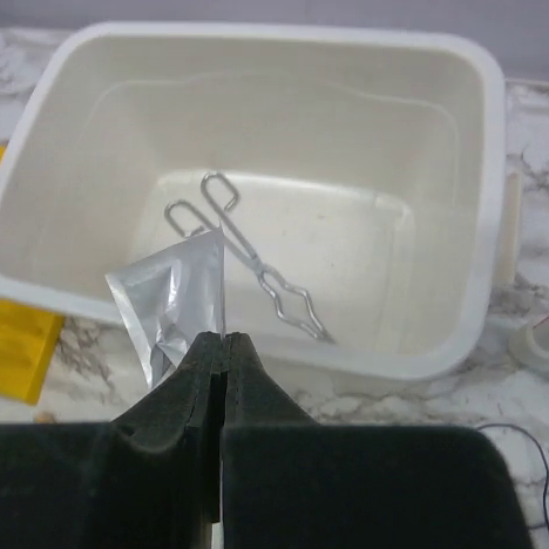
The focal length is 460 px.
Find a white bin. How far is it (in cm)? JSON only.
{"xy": [357, 140], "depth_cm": 40.0}
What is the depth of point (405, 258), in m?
0.436
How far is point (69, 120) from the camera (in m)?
0.374
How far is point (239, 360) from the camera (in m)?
0.115
